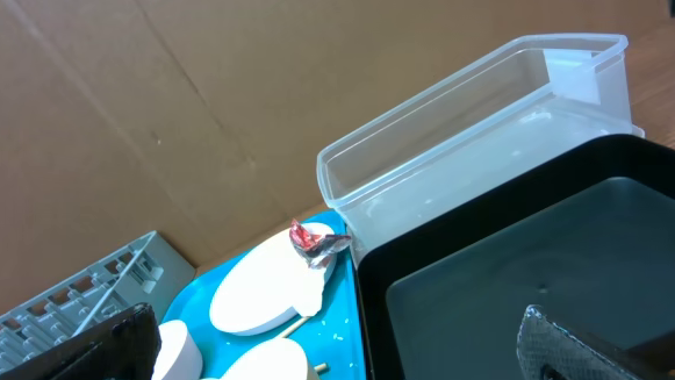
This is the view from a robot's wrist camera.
From the camera, how far is point <342, 71> (cm)? 56.1
Estimate the distance between the camera and the tub @ <479, 142>. Give it in cm. 35.2
Camera-wise, point <537, 361> or point <261, 136>, which is closer? point <537, 361>
How far does the camera sit from point <453, 92> (cm)? 50.0
Are the camera and point <58, 22> separated by more than 20 cm? (Y/N) Y
Give me the depth of point <205, 156>. Give it in cm. 60.6
